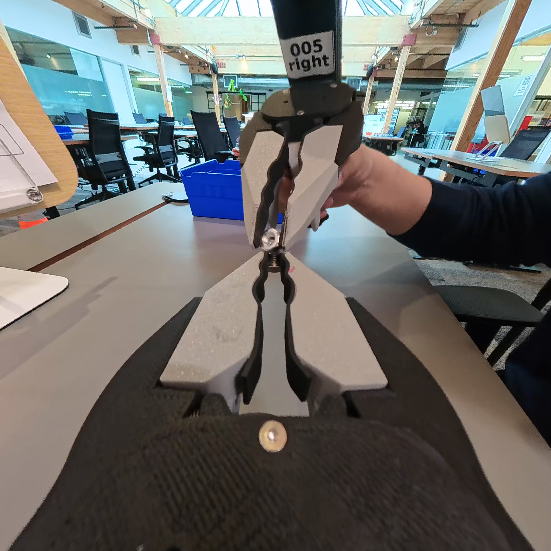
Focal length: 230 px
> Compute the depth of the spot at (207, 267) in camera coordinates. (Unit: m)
Roughly 0.368 m.
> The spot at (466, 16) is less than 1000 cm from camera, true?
Yes.
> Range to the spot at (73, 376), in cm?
Roughly 20.6 cm.
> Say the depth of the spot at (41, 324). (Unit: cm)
Roughly 25.6 cm.
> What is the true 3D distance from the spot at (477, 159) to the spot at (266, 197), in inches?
Roughly 112.6 in.
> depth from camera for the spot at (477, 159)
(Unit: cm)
Roughly 209.7 cm.
